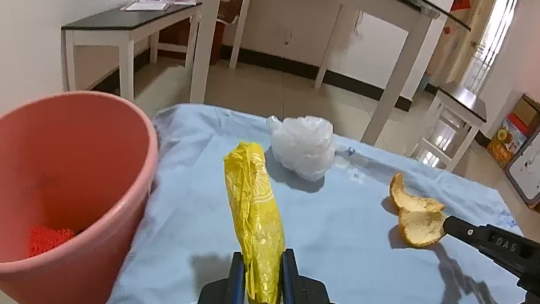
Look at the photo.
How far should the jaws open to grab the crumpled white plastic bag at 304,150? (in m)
0.062 m

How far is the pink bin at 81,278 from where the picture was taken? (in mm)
151 mm

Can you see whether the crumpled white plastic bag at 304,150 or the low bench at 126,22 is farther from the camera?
the low bench

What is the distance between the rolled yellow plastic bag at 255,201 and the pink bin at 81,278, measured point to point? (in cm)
13.3 cm

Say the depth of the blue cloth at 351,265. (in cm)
21.4 cm

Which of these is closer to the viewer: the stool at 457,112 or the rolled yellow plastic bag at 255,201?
the rolled yellow plastic bag

